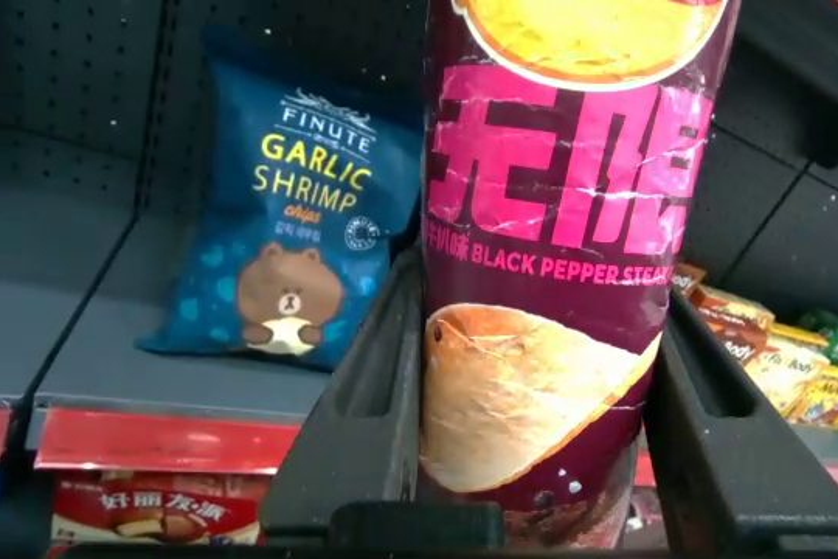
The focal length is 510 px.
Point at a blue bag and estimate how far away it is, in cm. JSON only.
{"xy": [284, 218], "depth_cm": 38.1}
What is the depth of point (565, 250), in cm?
8.1
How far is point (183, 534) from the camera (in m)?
0.59
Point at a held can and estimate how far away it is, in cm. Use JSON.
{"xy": [564, 171], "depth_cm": 7.8}
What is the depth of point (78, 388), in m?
0.33
